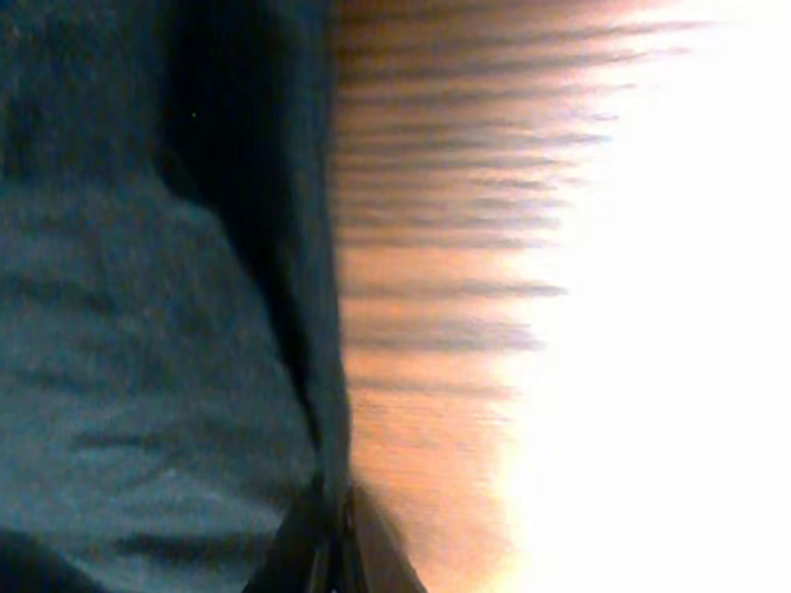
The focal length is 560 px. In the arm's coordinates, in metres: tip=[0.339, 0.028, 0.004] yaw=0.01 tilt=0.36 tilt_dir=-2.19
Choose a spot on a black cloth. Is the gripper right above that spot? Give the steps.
Black cloth: pixel (68, 414)
Spot straight below the gripper: (345, 457)
Error right in the picture ≈ -0.056 m
Error up in the picture ≈ -0.001 m
Picture right, in the arm's axes = (cos(yaw), sin(yaw)) = (cos(0.01), sin(0.01)) = (1.000, 0.010)
Picture up, in the arm's axes = (-sin(yaw), cos(yaw)) = (-0.010, 1.000)
Move = error right × picture right + error up × picture up = -0.056 × (1.000, 0.010) + (-0.001) × (-0.010, 1.000) = (-0.056, -0.002) m
Target = tip + move = (0.339, 0.028) + (-0.056, -0.002) = (0.283, 0.026) m
Distance to move = √((-0.056)² + (-0.002)²) = 0.056 m
Lined up (within 0.02 m)? 0.056 ≥ 0.02, so no
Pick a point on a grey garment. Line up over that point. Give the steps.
Grey garment: pixel (30, 330)
Spot straight below the gripper: (345, 457)
Error right in the picture ≈ -0.057 m
Error up in the picture ≈ 0.021 m
Picture right, in the arm's axes = (cos(yaw), sin(yaw)) = (cos(0.01), sin(0.01)) = (1.000, 0.010)
Picture up, in the arm's axes = (-sin(yaw), cos(yaw)) = (-0.010, 1.000)
Move = error right × picture right + error up × picture up = -0.057 × (1.000, 0.010) + 0.021 × (-0.010, 1.000) = (-0.057, 0.020) m
Target = tip + move = (0.339, 0.028) + (-0.057, 0.020) = (0.282, 0.048) m
Distance to move = √((-0.057)² + 0.020²) = 0.060 m
Lined up to begin with (within 0.02 m)? 0.060 ≥ 0.02, so no
